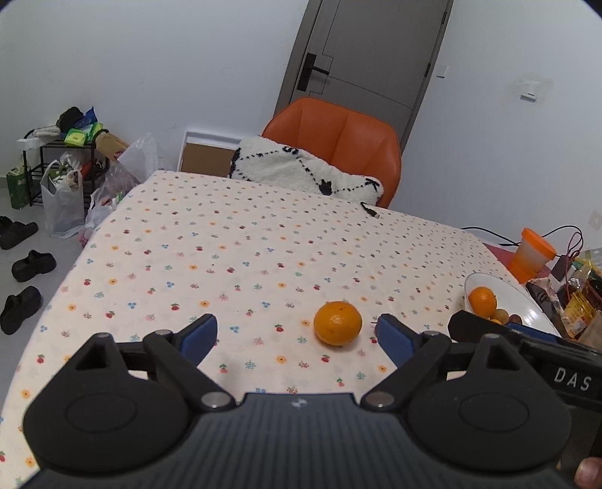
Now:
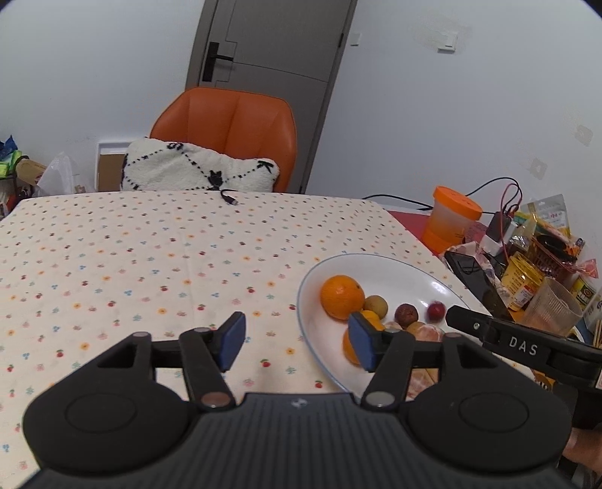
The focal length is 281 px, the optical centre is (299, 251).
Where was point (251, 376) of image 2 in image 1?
hidden
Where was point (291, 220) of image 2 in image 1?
[422, 239]
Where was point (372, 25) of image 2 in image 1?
[459, 60]
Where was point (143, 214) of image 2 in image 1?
[305, 211]
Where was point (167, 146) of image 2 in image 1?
[283, 148]
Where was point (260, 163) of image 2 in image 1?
[367, 180]
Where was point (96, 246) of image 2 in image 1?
[275, 232]
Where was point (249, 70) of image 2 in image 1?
[342, 86]
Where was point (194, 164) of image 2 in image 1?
[307, 170]
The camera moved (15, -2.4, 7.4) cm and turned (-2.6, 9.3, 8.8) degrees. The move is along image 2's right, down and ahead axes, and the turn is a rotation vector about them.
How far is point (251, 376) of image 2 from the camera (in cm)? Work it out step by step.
Same point in image 1: hidden, so can't triangulate
Depth ≈ 20.0 cm
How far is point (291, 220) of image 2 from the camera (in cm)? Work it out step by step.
Same point in image 1: (422, 239)
Lens distortion: too large to triangulate
Depth ≈ 43.2 cm
